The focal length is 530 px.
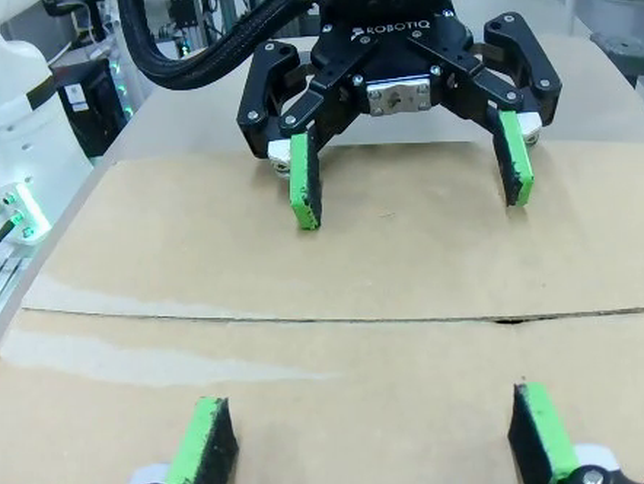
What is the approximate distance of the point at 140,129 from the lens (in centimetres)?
56.1

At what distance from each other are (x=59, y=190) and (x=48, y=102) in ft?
0.386

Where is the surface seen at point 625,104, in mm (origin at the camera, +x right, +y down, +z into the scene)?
(329, -153, 498)

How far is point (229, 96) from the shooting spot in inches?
23.14

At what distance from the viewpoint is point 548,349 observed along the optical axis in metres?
0.159

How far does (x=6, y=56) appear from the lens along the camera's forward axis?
0.511 meters

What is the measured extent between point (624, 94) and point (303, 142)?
1.507 ft

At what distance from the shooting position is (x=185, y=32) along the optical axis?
2.139 metres

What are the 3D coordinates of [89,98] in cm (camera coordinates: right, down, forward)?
(-90.1, -55.3, 186.2)

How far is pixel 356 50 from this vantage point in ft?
0.834

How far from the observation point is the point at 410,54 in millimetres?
253

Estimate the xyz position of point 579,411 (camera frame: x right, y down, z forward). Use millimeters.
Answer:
(77, 51, 141)

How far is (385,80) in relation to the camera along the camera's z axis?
25.1 cm

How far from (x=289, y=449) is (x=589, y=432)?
0.089 meters

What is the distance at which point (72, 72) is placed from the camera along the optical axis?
1898 millimetres
